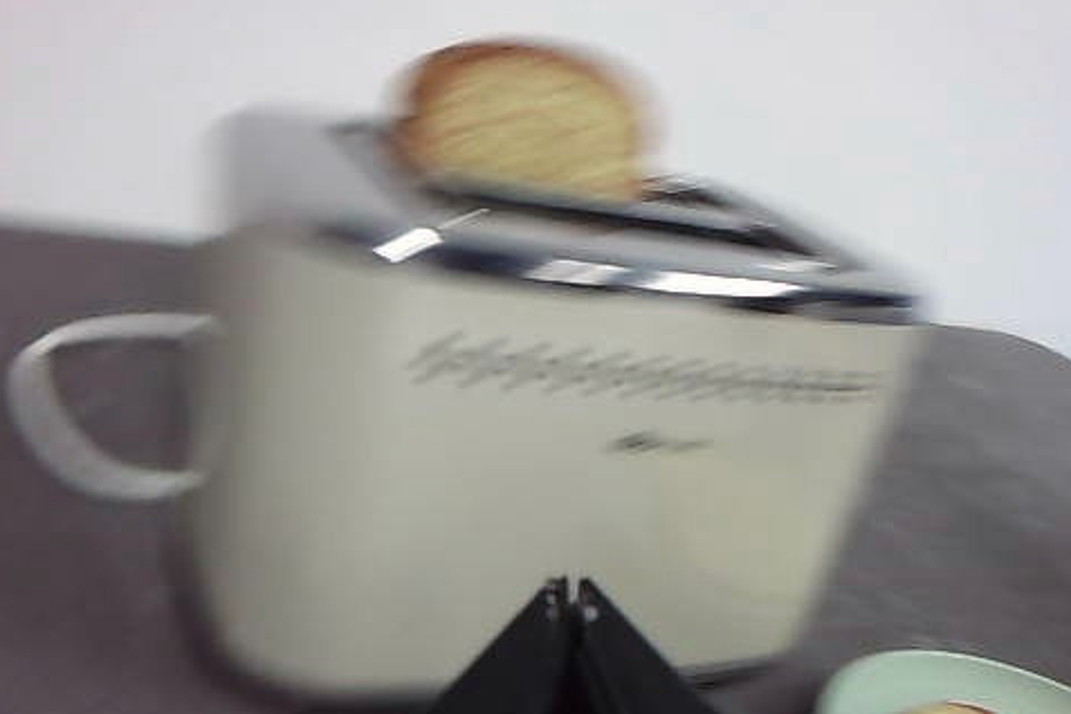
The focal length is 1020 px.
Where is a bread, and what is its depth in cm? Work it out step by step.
Pixel: (499, 113)
Opposite edges: (407, 98), (640, 132)
Span in the image = √((640 - 407)² + (132 - 98)²) = 235 px
Real span ≈ 9.0 cm
Distance from the camera = focal length · real span / span in the image = 1020 · 9.0 / 235 = 39.1 cm
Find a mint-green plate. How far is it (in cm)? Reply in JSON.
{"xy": [879, 688], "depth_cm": 43.7}
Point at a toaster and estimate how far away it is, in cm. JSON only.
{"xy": [474, 389], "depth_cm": 29.4}
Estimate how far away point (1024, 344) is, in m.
1.130
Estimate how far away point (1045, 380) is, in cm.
101.2
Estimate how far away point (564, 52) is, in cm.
37.3
